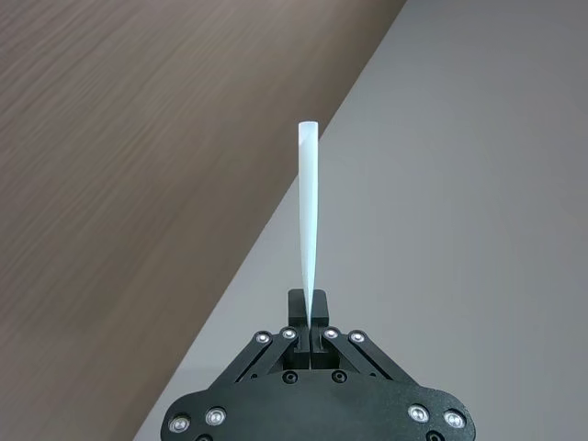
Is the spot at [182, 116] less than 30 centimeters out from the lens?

No.

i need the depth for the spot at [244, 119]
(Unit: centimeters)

Approx. 52.3 centimeters.

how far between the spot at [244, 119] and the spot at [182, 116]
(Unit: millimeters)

Approx. 124 millimeters.

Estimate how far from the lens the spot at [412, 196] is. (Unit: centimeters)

Approx. 61.5 centimeters.

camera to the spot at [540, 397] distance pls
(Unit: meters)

Approx. 0.445 meters.

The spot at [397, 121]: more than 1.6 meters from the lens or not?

No.

